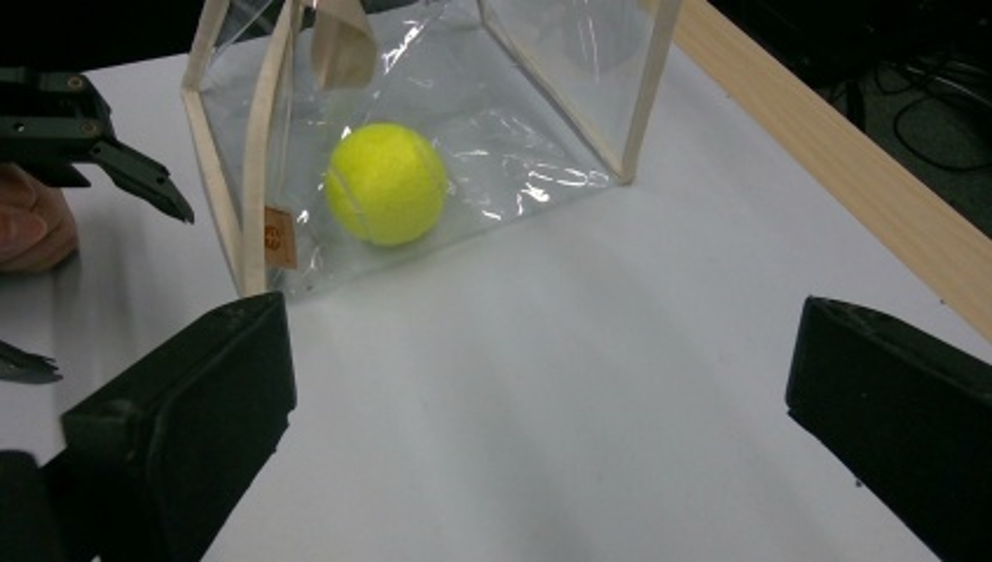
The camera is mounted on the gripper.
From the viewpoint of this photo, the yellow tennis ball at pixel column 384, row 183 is 254 millimeters away.
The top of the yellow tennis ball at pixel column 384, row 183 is 65 millimeters above the table.
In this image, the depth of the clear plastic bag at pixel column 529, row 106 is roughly 376 millimeters.
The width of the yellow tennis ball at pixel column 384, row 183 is 62 millimeters.
